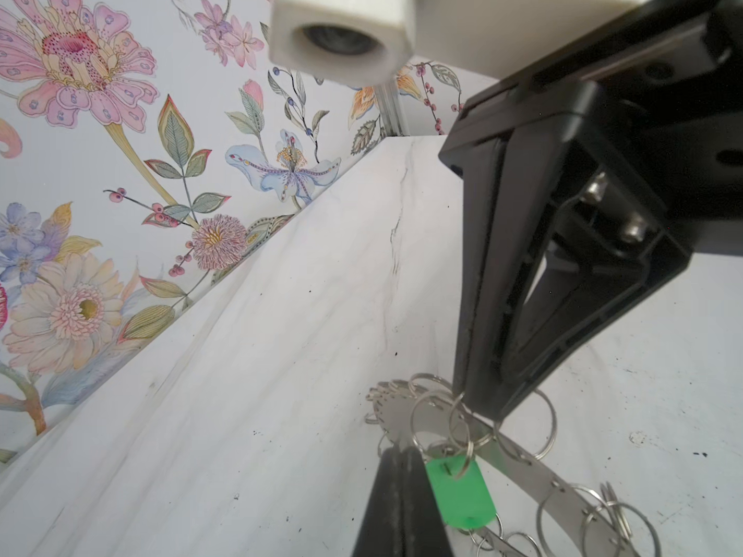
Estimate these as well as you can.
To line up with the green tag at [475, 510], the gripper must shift right.
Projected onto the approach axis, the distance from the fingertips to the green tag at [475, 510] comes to 1.8 centimeters.
